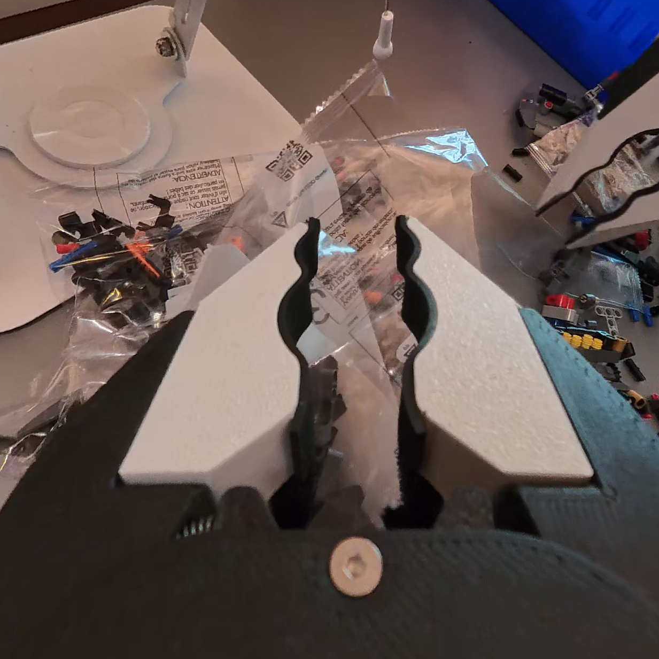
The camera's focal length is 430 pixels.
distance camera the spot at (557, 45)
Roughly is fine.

37 cm.

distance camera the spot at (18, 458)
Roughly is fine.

19 cm.

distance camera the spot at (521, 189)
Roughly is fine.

32 cm.

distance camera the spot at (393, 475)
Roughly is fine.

20 cm.

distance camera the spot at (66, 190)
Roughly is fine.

24 cm.

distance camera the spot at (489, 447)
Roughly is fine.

7 cm.

